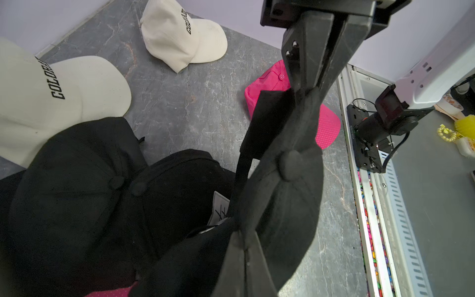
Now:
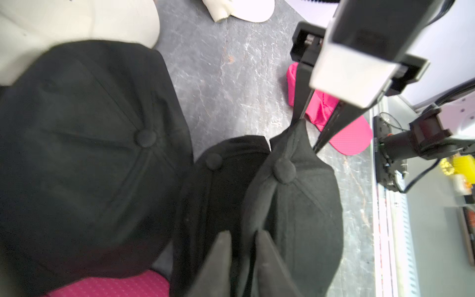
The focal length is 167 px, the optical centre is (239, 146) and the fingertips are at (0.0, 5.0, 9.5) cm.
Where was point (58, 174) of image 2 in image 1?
[54, 219]
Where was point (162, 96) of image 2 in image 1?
[125, 150]
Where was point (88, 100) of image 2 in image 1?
[73, 167]
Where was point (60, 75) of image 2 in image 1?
[53, 157]
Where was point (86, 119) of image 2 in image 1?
[73, 180]
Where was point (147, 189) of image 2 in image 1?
[118, 218]
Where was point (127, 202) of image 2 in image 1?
[103, 229]
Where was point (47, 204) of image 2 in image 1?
[48, 239]
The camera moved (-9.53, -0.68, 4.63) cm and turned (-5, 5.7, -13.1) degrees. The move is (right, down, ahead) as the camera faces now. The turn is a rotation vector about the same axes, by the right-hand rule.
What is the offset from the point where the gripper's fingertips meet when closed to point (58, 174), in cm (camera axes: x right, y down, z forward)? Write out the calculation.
In image 1: (54, 219)
Lens distortion: small
Corrected for the turn = (54, 219) rotated by (5, -5.7, 13.1) degrees = (6, 161)
Parallax in x = 6 - 58 = -52 px
Pixels from centre = 6 - 239 = -233 px
Depth = (focal length · move right - pixels from centre · move ahead) / parallax = (167 · (-9.53) - (-233) · 4.63) / (-52) = (-1591.51 - (-1078.79)) / (-52) = -512.72 / (-52) = 9.9 cm
Right of the camera = (x - centre x) · depth / focal length = (58 - 239) · 9.9 / 167 = -10.7 cm
Down from the camera = (y - centre y) · depth / focal length = (174 - 146) · 9.9 / 167 = 1.7 cm
Offset = (right, down, depth) - fingertips = (-10.7, 1.7, 9.9) - (0.0, 5.0, 9.5) = (-10.7, -3.3, 0.4) cm
Between the fingers? no
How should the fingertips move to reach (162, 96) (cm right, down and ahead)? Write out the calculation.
In image 1: (125, 150)
Lens distortion: small
Corrected for the turn = (125, 150) rotated by (5, -5.7, 13.1) degrees = (102, 105)
Parallax in x = 102 - 162 = -60 px
Pixels from centre = 102 - 239 = -137 px
Depth = (focal length · move right - pixels from centre · move ahead) / parallax = (167 · (-9.53) - (-137) · 4.63) / (-60) = (-1591.51 - (-634.31)) / (-60) = -957.2 / (-60) = 16.0 cm
Right of the camera ≈ -7.3 cm
Down from the camera ≈ -4.5 cm
Offset = (right, down, depth) - fingertips = (-7.3, -4.5, 16.0) - (0.0, 5.0, 9.5) = (-7.3, -9.5, 6.5) cm
Between the fingers? no
